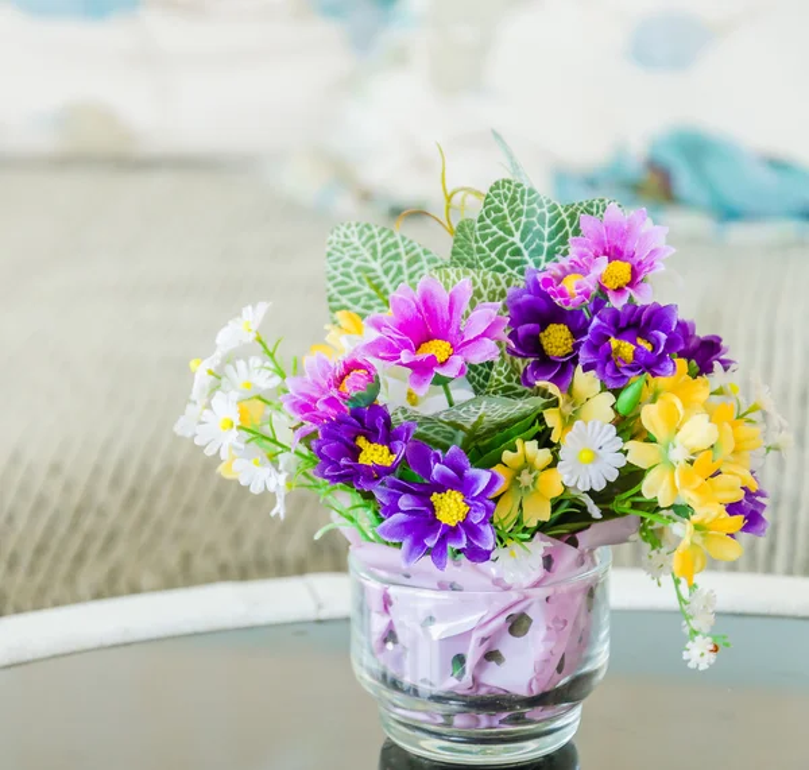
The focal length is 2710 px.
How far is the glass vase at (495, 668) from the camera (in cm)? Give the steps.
Edge pixels: (350, 655), (608, 655)
Actual span: about 8.3 cm
Apparent span = 608 - 350 = 258 px
Depth = focal length * actual span / apparent span = 2710 * 8.3 / 258 = 87.2 cm
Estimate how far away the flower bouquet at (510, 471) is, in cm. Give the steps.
Edge pixels: (386, 227), (692, 668)
Actual span: about 16.8 cm
Apparent span = sqrt((692 - 386)^2 + (668 - 227)^2) = 537 px
Depth = focal length * actual span / apparent span = 2710 * 16.8 / 537 = 84.8 cm
